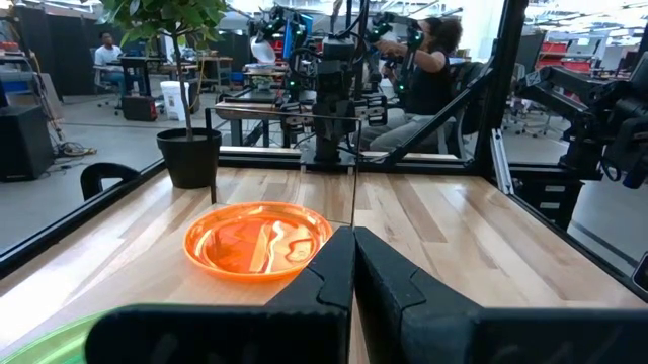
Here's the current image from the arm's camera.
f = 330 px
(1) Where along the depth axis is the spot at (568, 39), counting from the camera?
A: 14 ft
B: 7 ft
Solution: A
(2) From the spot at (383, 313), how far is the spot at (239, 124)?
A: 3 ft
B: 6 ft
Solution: B
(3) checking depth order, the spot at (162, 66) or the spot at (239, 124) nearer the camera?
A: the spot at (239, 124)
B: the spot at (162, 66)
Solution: A
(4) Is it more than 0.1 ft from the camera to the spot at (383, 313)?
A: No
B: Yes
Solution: B
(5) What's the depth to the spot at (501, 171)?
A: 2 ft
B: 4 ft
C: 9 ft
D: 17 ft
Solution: A
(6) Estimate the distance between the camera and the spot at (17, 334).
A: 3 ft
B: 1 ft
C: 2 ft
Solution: B
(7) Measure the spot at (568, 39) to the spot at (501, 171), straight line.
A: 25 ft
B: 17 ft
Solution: B
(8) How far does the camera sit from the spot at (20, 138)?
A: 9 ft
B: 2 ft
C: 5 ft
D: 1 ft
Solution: A
